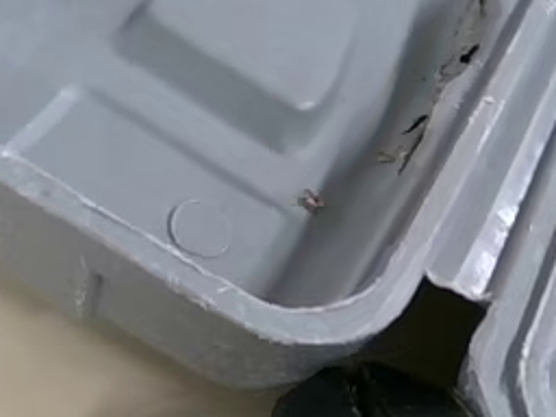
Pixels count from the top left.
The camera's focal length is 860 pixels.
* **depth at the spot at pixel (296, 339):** 77 mm
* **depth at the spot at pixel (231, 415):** 91 mm
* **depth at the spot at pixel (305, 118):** 114 mm
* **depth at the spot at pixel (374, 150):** 117 mm
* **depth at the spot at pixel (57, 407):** 90 mm
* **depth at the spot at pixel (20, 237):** 89 mm
